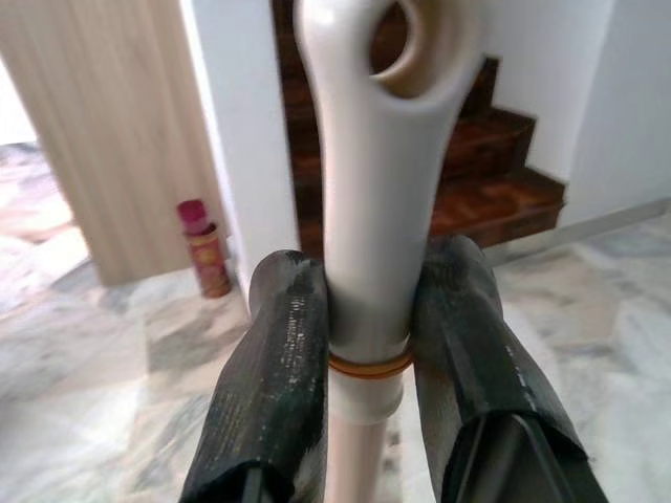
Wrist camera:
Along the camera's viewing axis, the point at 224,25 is 80.8 cm out.
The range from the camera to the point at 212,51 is 81.8 cm.
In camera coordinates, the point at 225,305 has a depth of 129.9 cm.
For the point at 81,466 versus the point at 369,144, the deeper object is the point at 81,466.
